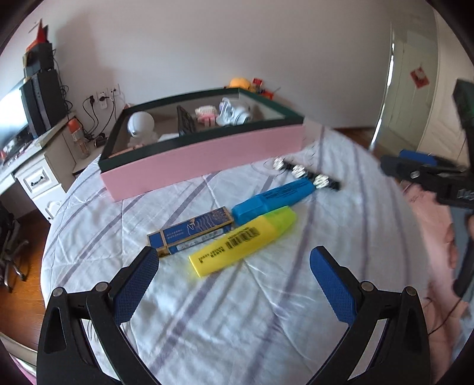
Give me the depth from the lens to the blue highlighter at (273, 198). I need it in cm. about 18.2 centimeters
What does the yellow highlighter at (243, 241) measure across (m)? about 0.026 meters
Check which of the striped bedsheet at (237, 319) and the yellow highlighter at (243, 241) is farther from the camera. the yellow highlighter
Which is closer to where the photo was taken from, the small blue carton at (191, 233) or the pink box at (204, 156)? the small blue carton
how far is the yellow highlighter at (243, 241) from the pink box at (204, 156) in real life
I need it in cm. about 11.7 centimeters
